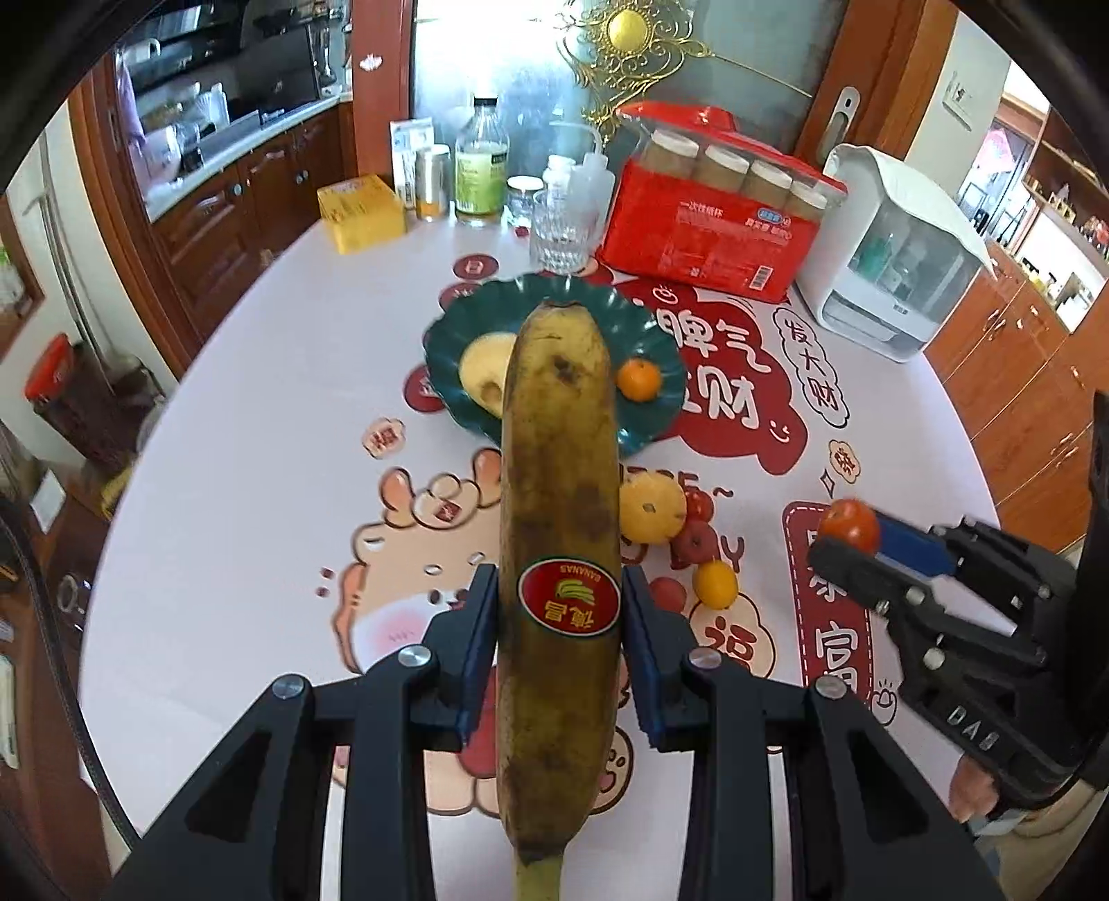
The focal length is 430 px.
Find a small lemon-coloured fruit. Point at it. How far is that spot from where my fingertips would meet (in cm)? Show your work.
Where the fingertips would meet: at (551, 580), depth ≈ 13.1 cm
Small lemon-coloured fruit: at (652, 502), depth ≈ 28.0 cm
Ahead = object depth - fingertip depth = 28.0 - 13.1 = 14.9 cm
Right of the fingertips ≈ 6.7 cm
Down from the fingertips ≈ -1.3 cm
Distance = √(ahead² + right² + down²) = √(14.9² + 6.7² + (-1.3)²) = 16.4 cm
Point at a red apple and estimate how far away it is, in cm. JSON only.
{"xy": [694, 545], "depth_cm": 29.2}
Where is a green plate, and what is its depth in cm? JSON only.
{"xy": [498, 305], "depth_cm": 41.1}
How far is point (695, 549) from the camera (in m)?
0.291
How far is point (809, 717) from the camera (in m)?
0.060
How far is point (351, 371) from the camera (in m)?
0.366
